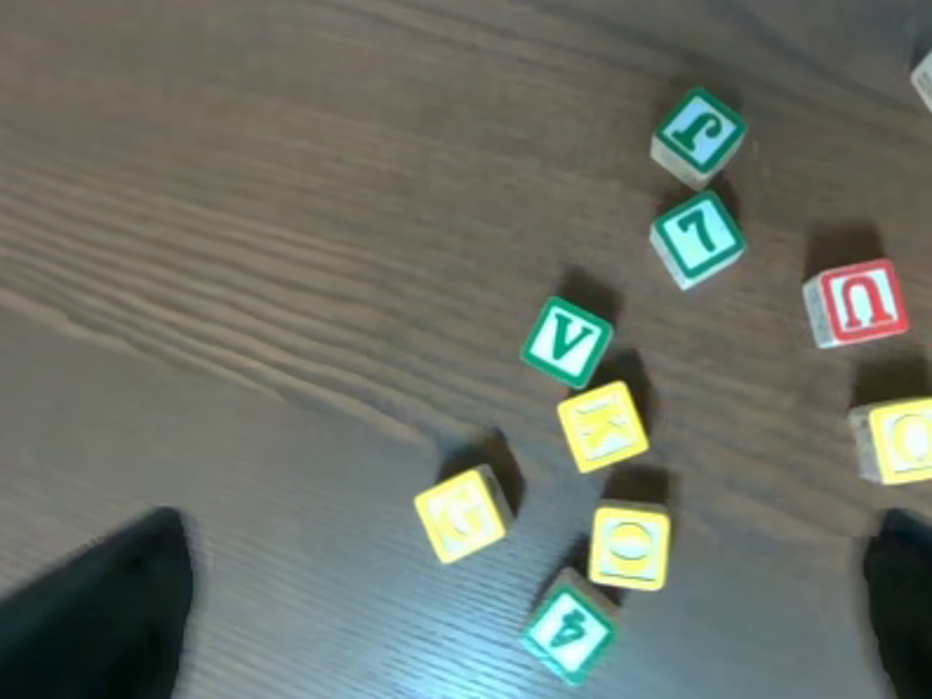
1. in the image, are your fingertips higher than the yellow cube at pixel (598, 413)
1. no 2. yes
1
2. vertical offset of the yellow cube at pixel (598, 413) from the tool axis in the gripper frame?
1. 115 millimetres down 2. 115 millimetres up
1
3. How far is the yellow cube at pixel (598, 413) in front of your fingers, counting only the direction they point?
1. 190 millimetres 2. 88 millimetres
1
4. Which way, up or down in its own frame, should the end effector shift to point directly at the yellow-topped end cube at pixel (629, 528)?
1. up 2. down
2
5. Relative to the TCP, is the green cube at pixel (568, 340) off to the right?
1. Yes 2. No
1
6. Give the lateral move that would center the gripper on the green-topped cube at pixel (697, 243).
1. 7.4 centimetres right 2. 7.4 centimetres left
1
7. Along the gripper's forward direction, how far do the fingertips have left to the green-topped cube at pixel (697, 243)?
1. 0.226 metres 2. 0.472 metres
1
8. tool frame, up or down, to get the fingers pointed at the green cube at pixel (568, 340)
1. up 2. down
2
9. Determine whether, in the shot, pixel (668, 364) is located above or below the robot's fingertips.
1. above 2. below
1
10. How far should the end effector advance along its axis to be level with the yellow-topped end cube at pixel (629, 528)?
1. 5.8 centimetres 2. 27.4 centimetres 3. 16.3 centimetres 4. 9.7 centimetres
3
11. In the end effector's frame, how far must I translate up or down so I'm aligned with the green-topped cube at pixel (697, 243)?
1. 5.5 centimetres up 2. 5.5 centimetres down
2
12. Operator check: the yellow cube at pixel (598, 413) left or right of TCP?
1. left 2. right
2
